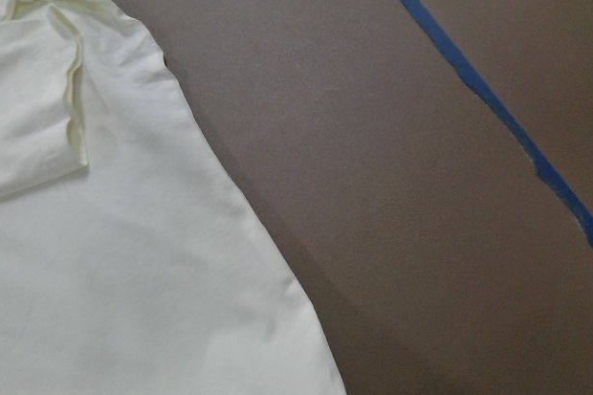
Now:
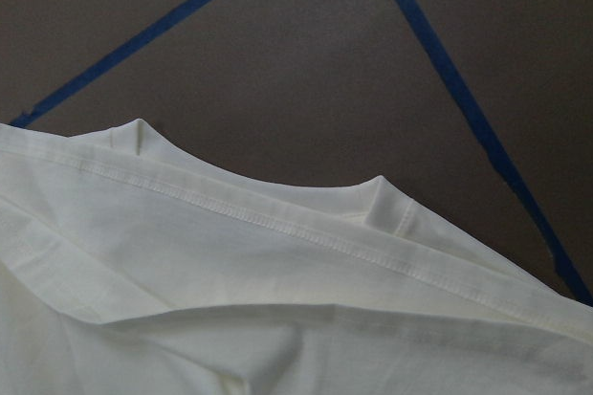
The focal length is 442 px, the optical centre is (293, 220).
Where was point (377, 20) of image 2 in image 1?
out of view
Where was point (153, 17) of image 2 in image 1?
out of view
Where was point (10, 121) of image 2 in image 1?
out of view
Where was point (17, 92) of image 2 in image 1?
out of view
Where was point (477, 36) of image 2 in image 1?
out of view
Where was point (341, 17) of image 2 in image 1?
out of view
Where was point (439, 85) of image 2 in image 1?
[404, 15]
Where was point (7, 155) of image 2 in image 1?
out of view
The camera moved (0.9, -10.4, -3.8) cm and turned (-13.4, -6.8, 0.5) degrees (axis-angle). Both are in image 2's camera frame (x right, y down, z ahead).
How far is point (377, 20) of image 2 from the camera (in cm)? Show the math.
Match in image 1: out of view, so can't triangulate
Estimated depth ≈ 27.0 cm
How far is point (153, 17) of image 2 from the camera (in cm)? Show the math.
Match in image 1: out of view, so can't triangulate
Estimated depth ≈ 30.3 cm
